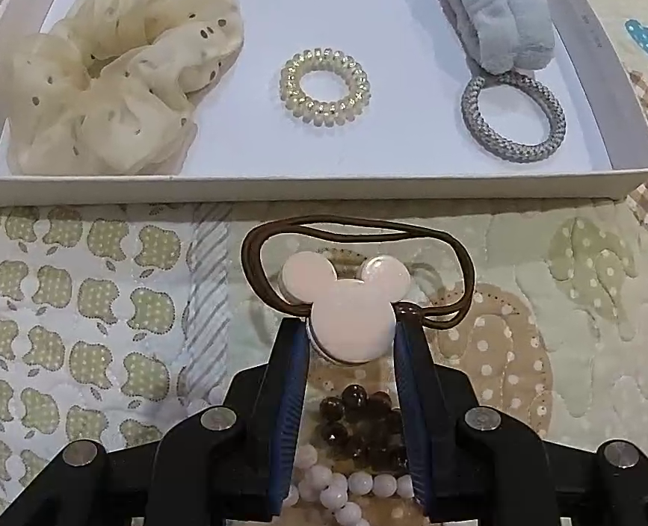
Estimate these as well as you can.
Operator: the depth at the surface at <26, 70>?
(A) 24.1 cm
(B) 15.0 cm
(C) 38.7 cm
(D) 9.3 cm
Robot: (B) 15.0 cm
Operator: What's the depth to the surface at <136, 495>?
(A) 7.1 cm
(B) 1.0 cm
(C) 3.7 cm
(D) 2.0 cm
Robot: (A) 7.1 cm
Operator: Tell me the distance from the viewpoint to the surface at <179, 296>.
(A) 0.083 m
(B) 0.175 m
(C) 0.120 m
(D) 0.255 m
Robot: (B) 0.175 m
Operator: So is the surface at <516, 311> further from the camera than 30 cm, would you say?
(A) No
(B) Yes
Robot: (A) No
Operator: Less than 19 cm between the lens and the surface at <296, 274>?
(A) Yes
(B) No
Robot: (A) Yes
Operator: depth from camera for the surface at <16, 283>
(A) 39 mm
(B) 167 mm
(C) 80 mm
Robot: (B) 167 mm
